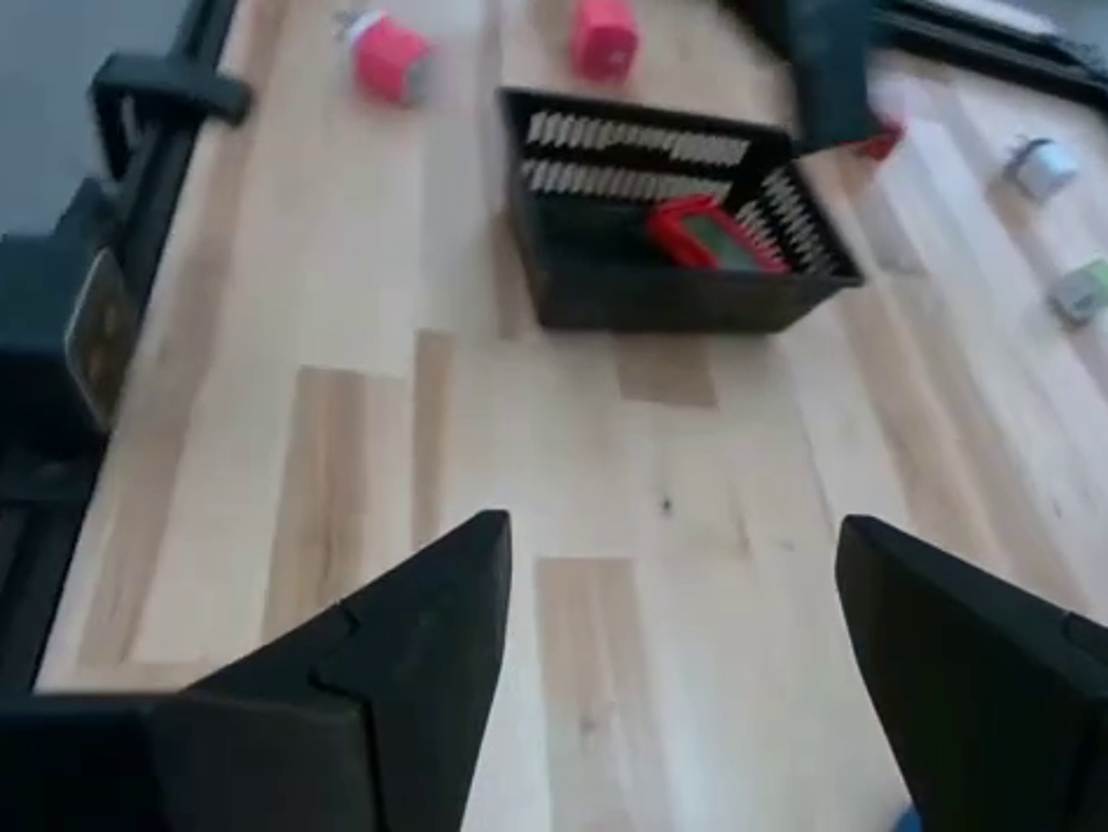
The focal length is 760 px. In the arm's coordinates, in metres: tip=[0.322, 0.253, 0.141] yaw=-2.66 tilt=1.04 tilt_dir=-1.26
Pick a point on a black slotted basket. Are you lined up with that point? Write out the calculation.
Black slotted basket: pixel (608, 157)
Going straight down, the gripper lands at: (494, 775)
Error right in the picture ≈ 0.026 m
Error up in the picture ≈ 0.278 m
Picture right, in the arm's axes = (cos(yaw), sin(yaw)) = (cos(-2.66), sin(-2.66)) = (-0.886, -0.463)
Picture up, in the arm's axes = (-sin(yaw), cos(yaw)) = (0.463, -0.886)
Move = error right × picture right + error up × picture up = 0.026 × (-0.886, -0.463) + 0.278 × (0.463, -0.886) = (0.106, -0.258) m
Goal = tip + move = (0.322, 0.253) + (0.106, -0.258) = (0.428, -0.005) m
Length of the move = √(0.106² + (-0.258)²) = 0.279 m
Lined up (within 0.02 m)? 0.279 ≥ 0.02, so no
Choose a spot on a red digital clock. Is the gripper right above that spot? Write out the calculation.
Red digital clock: pixel (702, 237)
Going straight down, the gripper lands at: (494, 775)
Error right in the picture ≈ 0.074 m
Error up in the picture ≈ 0.238 m
Picture right, in the arm's axes = (cos(yaw), sin(yaw)) = (cos(-2.66), sin(-2.66)) = (-0.886, -0.463)
Picture up, in the arm's axes = (-sin(yaw), cos(yaw)) = (0.463, -0.886)
Move = error right × picture right + error up × picture up = 0.074 × (-0.886, -0.463) + 0.238 × (0.463, -0.886) = (0.045, -0.245) m
Goal = tip + move = (0.322, 0.253) + (0.045, -0.245) = (0.367, 0.008) m
Length of the move = √(0.045² + (-0.245)²) = 0.249 m
Lined up (within 0.02 m)? 0.249 ≥ 0.02, so no
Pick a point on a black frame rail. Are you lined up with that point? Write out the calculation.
Black frame rail: pixel (40, 494)
Going straight down, the gripper lands at: (494, 775)
Error right in the picture ≈ -0.147 m
Error up in the picture ≈ 0.069 m
Picture right, in the arm's axes = (cos(yaw), sin(yaw)) = (cos(-2.66), sin(-2.66)) = (-0.886, -0.463)
Picture up, in the arm's axes = (-sin(yaw), cos(yaw)) = (0.463, -0.886)
Move = error right × picture right + error up × picture up = -0.147 × (-0.886, -0.463) + 0.069 × (0.463, -0.886) = (0.162, 0.007) m
Goal = tip + move = (0.322, 0.253) + (0.162, 0.007) = (0.484, 0.260) m
Length of the move = √(0.162² + 0.007²) = 0.162 m
Lined up (within 0.02 m)? 0.162 ≥ 0.02, so no
